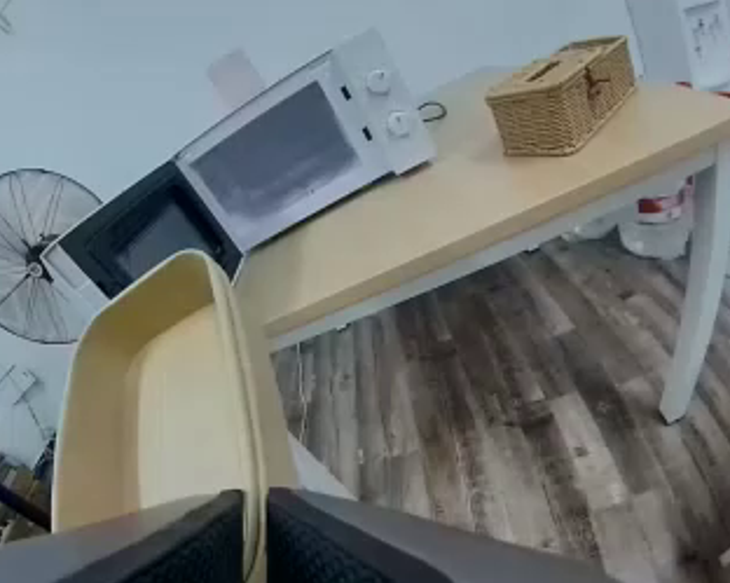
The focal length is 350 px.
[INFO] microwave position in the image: [312, 139]
